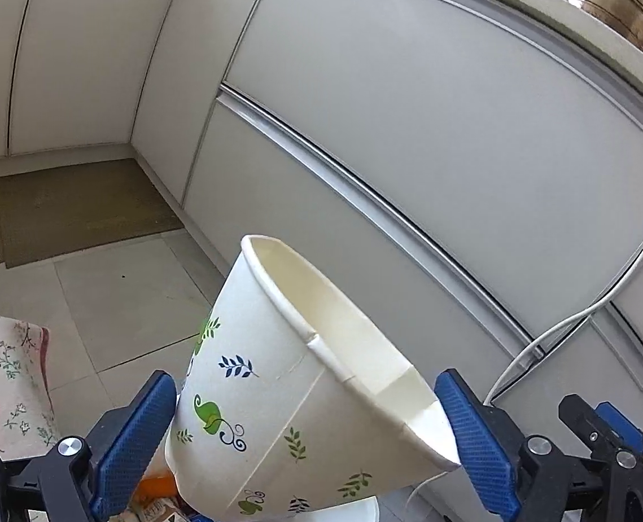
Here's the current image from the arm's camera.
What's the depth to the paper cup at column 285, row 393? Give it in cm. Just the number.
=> 7.7
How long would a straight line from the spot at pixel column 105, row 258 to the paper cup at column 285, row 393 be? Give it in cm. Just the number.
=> 77.2
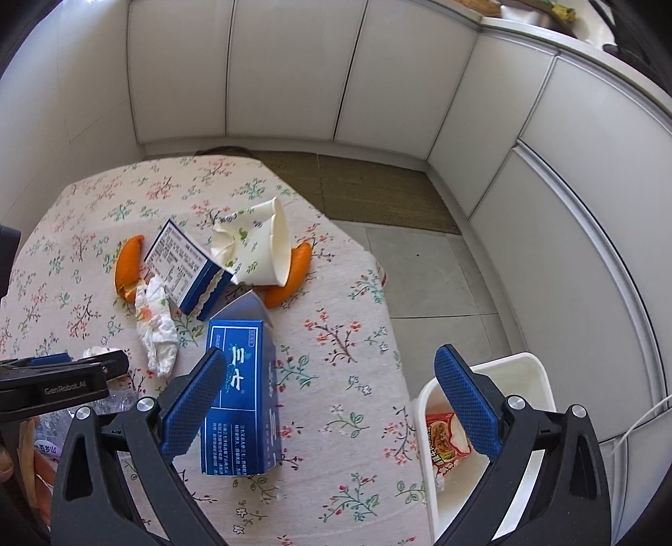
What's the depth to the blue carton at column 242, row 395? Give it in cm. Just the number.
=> 14.5
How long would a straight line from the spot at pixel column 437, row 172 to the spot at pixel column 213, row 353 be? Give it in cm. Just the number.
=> 103.4
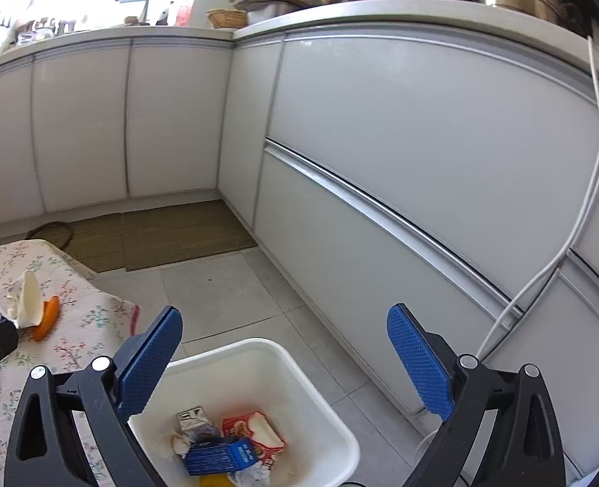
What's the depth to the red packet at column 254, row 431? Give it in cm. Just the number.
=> 36.4
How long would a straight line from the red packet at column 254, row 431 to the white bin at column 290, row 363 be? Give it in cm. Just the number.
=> 19.0
